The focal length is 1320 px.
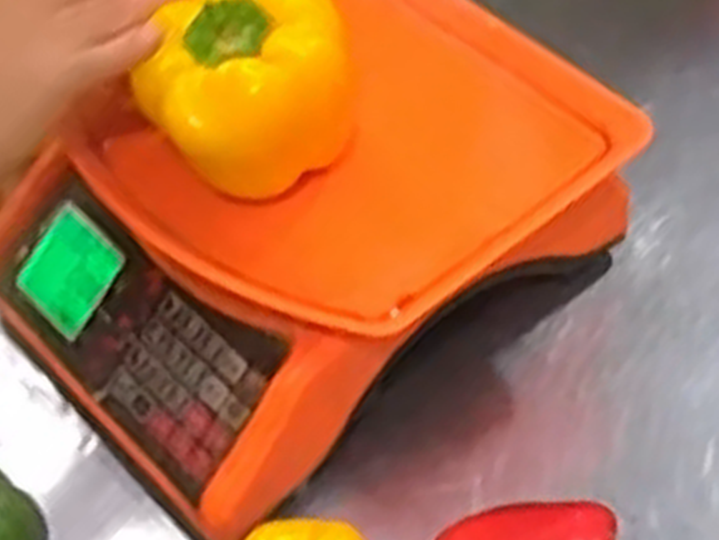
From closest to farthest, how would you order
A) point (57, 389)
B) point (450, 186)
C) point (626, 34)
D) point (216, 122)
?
point (216, 122), point (450, 186), point (57, 389), point (626, 34)

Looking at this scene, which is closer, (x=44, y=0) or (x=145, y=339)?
(x=44, y=0)

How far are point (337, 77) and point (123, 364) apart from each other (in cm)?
19.8

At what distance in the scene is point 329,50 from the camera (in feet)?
1.925

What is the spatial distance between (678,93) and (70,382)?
1.388 ft

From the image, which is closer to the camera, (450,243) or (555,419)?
(450,243)

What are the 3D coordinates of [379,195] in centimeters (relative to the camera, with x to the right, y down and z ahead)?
(1.0, -3.7, 64.6)

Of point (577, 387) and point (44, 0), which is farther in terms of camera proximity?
point (577, 387)

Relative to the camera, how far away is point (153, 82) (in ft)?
1.928

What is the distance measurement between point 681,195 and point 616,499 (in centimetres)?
21.4

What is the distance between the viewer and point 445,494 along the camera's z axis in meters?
0.666

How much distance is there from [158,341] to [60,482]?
0.888 feet

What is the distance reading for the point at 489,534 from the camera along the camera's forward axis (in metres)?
0.564

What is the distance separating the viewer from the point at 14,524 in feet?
2.016

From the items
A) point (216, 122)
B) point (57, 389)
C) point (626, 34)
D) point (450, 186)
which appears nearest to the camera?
point (216, 122)

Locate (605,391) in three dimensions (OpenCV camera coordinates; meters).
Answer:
(0.130, 0.064, 0.696)

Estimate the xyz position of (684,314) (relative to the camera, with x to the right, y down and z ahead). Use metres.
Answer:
(0.179, 0.025, 0.726)

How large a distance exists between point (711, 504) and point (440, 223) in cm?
19.4

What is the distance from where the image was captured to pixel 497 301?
0.741 meters

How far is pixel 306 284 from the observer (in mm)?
621

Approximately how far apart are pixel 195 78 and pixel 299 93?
0.047m

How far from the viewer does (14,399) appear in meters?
0.728

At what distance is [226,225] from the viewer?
2.128 ft
